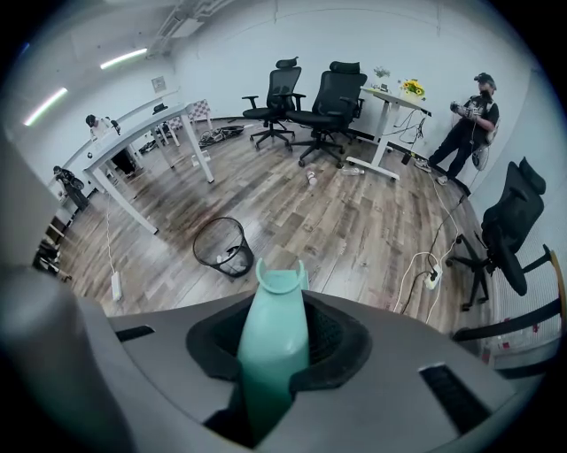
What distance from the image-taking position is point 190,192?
1.17 m

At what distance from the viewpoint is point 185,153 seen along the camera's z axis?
6.058ft

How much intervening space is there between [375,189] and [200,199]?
1.57 meters

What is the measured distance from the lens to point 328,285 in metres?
0.64

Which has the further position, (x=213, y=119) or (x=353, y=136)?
(x=213, y=119)

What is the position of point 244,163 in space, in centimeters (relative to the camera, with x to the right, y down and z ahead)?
(-40.9, -68.3, 139.1)

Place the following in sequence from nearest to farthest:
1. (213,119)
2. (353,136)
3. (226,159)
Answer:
(226,159) → (353,136) → (213,119)

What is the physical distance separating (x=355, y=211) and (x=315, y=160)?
744 mm

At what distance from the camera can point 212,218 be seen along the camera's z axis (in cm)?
94.2

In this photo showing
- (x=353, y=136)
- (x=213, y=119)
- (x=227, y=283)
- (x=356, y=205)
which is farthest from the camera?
(x=213, y=119)

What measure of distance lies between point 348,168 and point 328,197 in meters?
0.55

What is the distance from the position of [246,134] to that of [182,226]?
1.91 meters

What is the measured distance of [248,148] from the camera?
1641 millimetres

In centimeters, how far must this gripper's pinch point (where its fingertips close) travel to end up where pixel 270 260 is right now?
65.3

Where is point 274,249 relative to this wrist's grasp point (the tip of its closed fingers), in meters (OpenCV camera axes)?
(-0.037, 0.097, 0.668)

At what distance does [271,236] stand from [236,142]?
70.11 inches

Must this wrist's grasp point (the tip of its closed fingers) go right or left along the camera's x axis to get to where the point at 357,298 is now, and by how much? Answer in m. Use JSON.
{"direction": "right", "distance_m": 0.396}

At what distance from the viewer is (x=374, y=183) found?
109.7 centimetres

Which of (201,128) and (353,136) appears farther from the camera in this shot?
(201,128)

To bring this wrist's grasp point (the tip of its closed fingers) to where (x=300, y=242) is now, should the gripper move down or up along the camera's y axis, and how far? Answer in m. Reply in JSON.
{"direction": "down", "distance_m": 0.058}

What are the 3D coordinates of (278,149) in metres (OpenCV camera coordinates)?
(-0.039, -0.946, 1.552)

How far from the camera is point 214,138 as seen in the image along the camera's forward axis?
1868 millimetres

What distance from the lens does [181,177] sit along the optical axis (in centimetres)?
137.6

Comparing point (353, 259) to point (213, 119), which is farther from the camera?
point (213, 119)

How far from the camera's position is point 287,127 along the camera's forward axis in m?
2.08

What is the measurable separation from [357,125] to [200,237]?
2.65 m

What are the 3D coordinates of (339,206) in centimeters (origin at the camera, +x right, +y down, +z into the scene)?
(42.9, -13.2, 94.1)
